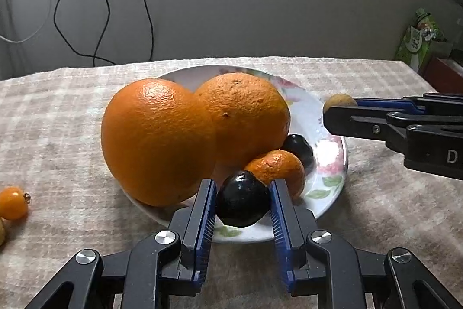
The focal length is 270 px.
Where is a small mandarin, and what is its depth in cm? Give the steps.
Location: (277, 169)
Endpoints: (258, 158), (304, 183)
Size in pixels = sqrt((304 - 258)^2 + (183 - 158)^2) = 52 px
Actual size: about 3.1 cm
Distance = focal length * actual size / size in pixels = 270 * 3.1 / 52 = 16.1 cm
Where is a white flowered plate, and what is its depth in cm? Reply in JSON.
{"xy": [328, 177], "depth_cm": 17.5}
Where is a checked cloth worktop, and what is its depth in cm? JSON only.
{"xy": [31, 134], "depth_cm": 19.7}
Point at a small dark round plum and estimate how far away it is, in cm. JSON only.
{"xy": [242, 199], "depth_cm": 11.2}
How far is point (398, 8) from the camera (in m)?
0.705
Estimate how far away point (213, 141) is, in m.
0.137
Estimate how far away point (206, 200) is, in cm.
10.2
